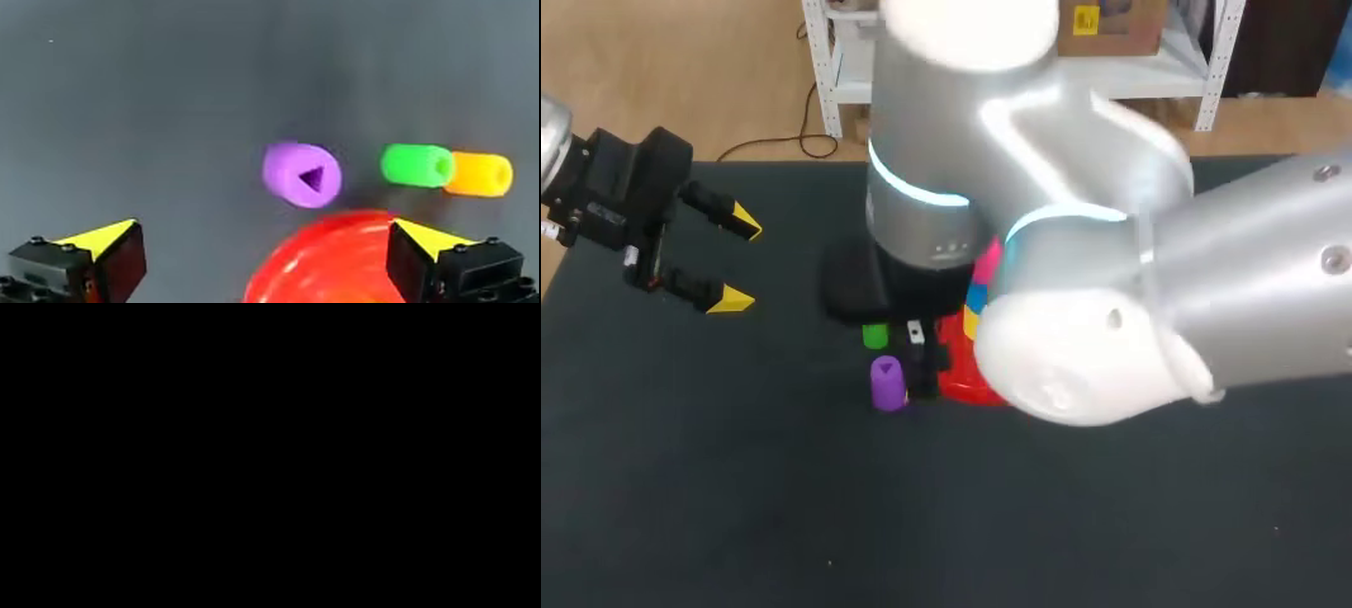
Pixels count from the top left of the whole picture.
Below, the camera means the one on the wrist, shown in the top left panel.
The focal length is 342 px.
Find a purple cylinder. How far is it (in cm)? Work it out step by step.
Position in the image: (301, 174)
Edge pixels: (302, 144), (302, 206)
Size in the image = 206 - 144 = 62 px
Real size: about 3.1 cm
Distance from the camera = focal length * real size / size in the image = 342 * 3.1 / 62 = 17.1 cm
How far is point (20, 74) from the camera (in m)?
0.190
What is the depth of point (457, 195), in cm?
23.8
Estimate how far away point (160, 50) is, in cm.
21.1
